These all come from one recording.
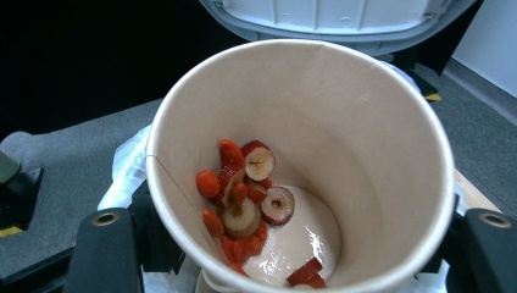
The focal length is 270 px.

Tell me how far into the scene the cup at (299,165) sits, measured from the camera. 16.6 cm
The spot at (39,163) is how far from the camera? 136.1 cm
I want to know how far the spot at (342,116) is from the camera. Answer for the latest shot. 12.0 cm
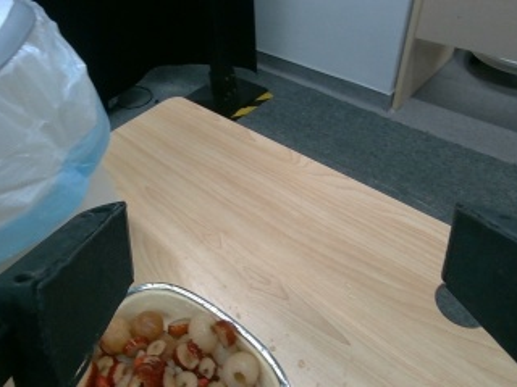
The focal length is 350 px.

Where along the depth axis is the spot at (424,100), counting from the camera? 157.8 cm
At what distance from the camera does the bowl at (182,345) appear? 20.7 cm
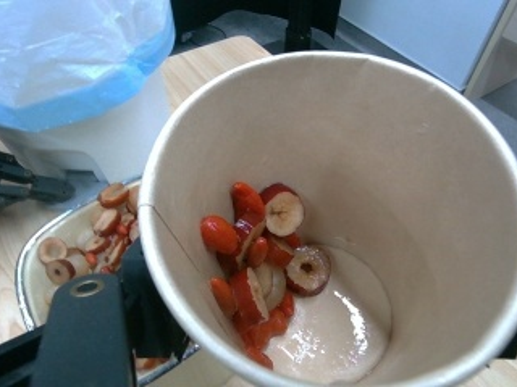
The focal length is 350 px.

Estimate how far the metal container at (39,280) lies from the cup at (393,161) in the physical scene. 23.3 cm
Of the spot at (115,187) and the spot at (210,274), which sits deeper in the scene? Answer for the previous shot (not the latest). The spot at (115,187)
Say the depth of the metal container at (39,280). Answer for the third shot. 23.7 cm
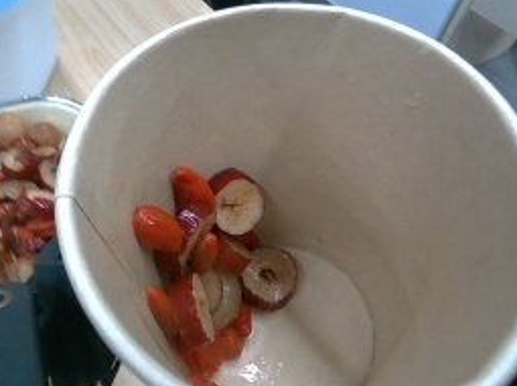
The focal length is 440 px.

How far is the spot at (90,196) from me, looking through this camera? 7.6 cm
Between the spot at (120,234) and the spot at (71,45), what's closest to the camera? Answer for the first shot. The spot at (120,234)
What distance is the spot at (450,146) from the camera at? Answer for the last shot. 9.2 cm
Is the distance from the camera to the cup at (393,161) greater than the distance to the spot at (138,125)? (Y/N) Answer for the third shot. N
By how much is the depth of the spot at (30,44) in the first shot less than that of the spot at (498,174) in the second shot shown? 25.1 cm
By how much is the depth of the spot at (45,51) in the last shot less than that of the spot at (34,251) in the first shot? 62.4 cm
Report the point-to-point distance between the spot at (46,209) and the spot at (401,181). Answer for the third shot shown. 43.4 cm
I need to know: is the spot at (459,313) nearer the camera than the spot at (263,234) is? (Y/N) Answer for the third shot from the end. Y
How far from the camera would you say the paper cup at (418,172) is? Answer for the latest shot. 10.4 cm
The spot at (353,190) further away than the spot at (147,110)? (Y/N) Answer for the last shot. Y
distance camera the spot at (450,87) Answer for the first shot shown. 143.4 cm
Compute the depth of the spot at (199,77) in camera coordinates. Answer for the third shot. 58.7 cm
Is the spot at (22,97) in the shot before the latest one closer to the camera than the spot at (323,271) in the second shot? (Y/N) Y
